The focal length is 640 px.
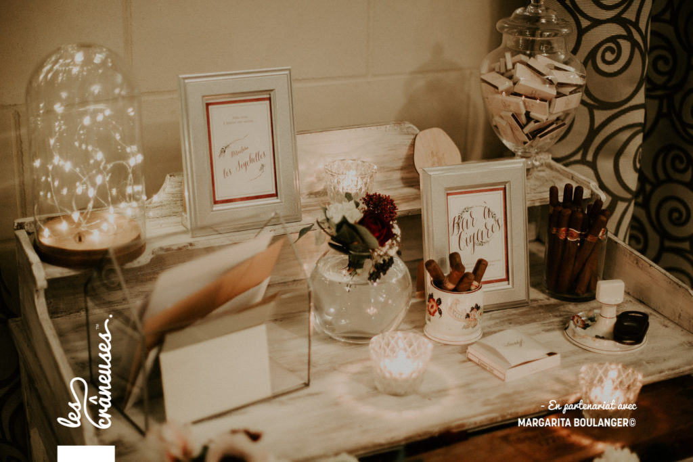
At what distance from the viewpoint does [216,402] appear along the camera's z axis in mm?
978

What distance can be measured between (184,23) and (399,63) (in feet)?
1.63

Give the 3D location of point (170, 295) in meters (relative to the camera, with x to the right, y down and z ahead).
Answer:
(-0.26, 0.09, 0.93)

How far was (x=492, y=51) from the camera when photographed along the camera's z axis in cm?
141

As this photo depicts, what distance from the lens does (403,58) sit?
1.49m

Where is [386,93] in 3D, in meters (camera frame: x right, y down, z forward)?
(0.09, -0.32, 1.50)

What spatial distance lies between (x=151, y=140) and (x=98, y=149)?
0.14 metres

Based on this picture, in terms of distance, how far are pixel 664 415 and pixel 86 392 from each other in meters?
0.99

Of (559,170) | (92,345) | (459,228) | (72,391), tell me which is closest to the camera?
(72,391)

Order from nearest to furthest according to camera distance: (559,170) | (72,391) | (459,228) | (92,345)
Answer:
(72,391) → (92,345) → (459,228) → (559,170)

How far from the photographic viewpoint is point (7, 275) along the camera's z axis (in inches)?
50.0

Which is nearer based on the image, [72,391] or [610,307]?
[72,391]

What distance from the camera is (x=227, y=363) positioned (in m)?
0.97

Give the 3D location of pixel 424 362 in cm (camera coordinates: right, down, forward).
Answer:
(13, 21, 104)

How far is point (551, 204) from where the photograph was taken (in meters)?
1.35

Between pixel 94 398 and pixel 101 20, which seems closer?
pixel 94 398

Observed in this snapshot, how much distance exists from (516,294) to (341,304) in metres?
0.39

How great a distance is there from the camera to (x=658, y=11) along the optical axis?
166 centimetres

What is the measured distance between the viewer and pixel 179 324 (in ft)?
2.99

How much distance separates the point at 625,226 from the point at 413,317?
2.32ft

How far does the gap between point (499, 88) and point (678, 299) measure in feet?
1.83

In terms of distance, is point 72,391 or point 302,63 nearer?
point 72,391

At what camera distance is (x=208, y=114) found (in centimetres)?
114
